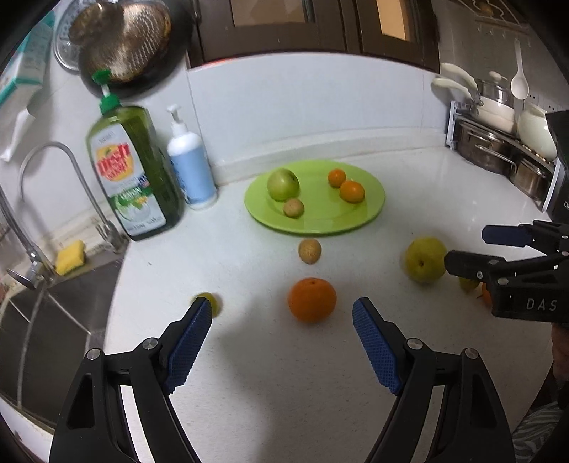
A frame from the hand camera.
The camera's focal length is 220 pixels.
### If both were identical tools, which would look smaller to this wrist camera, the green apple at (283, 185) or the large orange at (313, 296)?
the green apple

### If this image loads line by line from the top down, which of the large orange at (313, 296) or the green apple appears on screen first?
the green apple

